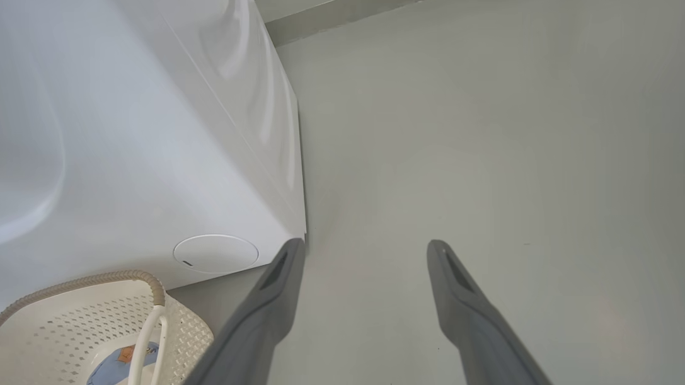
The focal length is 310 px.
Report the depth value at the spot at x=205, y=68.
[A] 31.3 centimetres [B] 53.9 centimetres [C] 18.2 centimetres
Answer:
A
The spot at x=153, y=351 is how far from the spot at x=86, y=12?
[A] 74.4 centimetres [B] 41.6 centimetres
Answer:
B
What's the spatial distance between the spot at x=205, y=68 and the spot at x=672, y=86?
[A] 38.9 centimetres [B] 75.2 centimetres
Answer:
B
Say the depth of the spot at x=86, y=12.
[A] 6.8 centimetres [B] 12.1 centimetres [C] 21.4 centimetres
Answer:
C
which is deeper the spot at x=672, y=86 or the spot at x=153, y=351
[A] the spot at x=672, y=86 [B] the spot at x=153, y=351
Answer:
A
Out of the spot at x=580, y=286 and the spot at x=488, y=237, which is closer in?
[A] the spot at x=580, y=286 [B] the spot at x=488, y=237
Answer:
A
